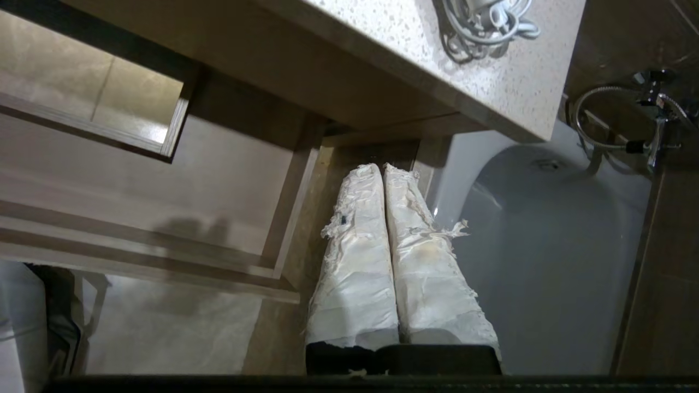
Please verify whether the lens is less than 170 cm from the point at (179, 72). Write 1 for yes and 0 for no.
1
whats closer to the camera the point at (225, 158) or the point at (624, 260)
the point at (225, 158)
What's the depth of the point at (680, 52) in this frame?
58.4 cm
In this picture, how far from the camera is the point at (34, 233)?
57.3 cm
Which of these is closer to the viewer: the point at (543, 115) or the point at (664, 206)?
the point at (543, 115)
